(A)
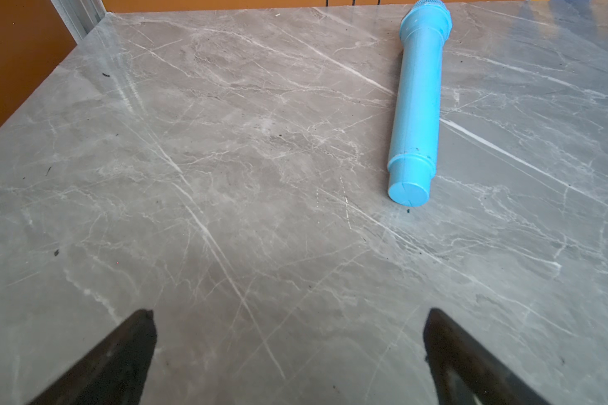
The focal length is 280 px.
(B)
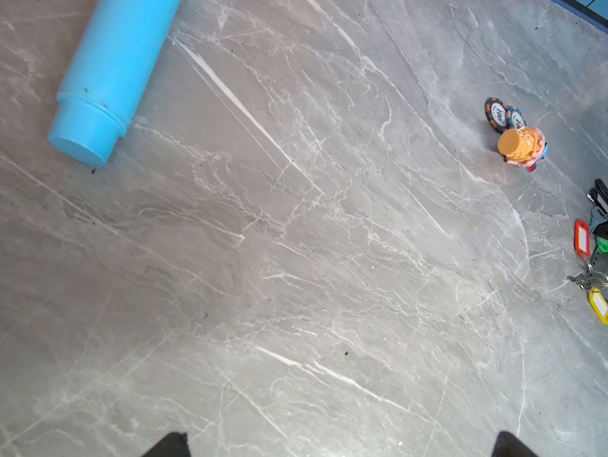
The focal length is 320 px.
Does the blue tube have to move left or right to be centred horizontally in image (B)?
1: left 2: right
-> 2
